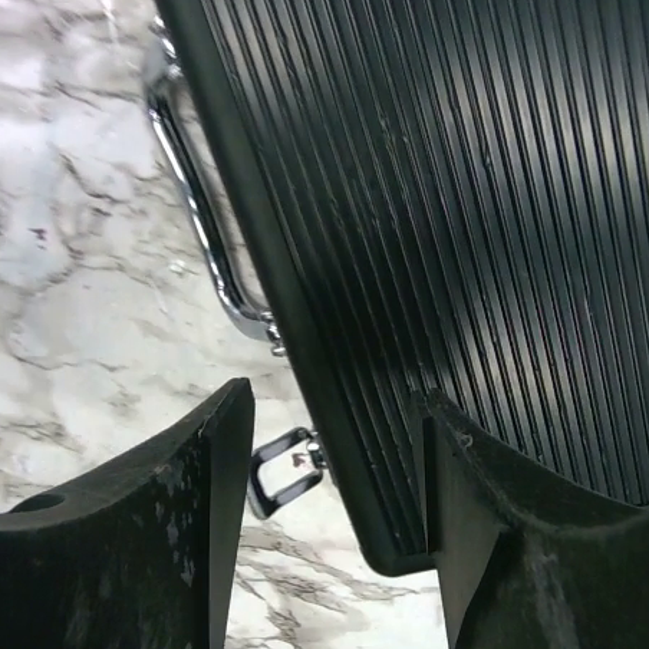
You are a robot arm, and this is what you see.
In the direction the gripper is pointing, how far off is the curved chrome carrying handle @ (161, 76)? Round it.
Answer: Around 13 cm forward.
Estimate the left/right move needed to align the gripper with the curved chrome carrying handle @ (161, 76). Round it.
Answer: From here, 7 cm left.
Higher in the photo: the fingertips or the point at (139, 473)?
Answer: In the photo, the fingertips appear higher than the point at (139, 473).
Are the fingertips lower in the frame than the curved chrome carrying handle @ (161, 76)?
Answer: Yes.
